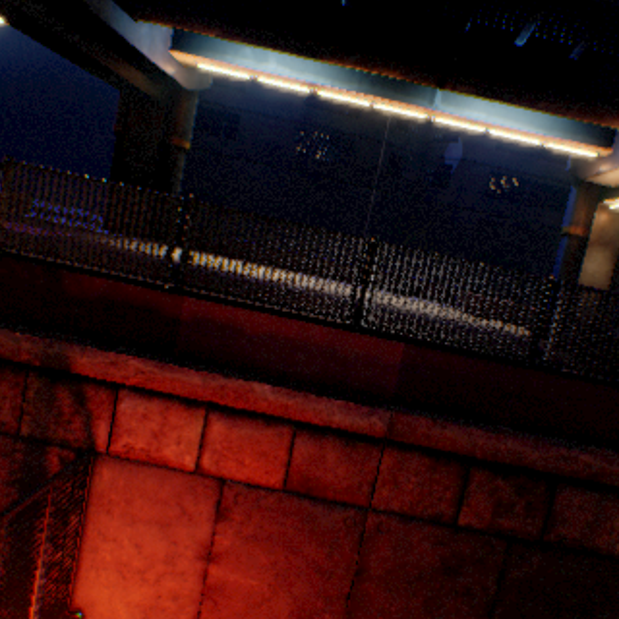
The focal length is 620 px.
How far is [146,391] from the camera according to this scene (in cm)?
854

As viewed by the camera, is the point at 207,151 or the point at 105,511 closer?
the point at 105,511

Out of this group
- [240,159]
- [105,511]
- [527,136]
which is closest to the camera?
[105,511]

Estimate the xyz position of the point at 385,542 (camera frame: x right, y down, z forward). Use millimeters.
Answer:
(1097, 3244, 8414)

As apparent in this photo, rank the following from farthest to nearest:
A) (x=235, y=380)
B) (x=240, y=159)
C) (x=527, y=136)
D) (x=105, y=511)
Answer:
(x=240, y=159)
(x=527, y=136)
(x=105, y=511)
(x=235, y=380)

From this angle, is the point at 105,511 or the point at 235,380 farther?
the point at 105,511

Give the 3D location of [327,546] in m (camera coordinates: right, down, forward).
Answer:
(0.30, 3.30, 8.52)

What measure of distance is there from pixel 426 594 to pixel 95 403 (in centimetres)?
525

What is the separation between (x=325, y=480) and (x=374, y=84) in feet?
64.1

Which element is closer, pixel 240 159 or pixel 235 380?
pixel 235 380

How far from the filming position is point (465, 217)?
130 feet

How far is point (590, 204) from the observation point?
28.2m

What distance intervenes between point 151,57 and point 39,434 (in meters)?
18.3

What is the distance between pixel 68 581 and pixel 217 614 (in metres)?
2.06

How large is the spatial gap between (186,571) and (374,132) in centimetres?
3482

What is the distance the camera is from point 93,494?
880 cm

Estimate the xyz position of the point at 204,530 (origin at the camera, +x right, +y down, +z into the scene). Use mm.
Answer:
(-1404, 3084, 8708)

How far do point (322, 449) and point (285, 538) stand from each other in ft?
4.57

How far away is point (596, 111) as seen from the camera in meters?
18.7

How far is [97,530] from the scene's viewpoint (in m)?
8.86

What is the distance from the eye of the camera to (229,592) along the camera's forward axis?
28.8ft

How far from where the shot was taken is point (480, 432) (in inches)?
312

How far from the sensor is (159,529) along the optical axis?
8773mm
